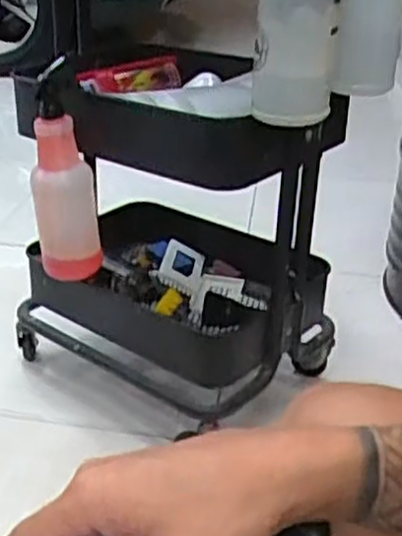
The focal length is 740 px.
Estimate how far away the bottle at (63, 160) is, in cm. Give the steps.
Edge pixels: (51, 65), (84, 280)
Physical size: about 30.3 cm
Apparent size = sqrt((84 - 51)^2 + (280 - 65)^2) = 218 px
Distance from the camera = focal length * physical size / apparent size = 740 * 30.3 / 218 = 102.9 cm
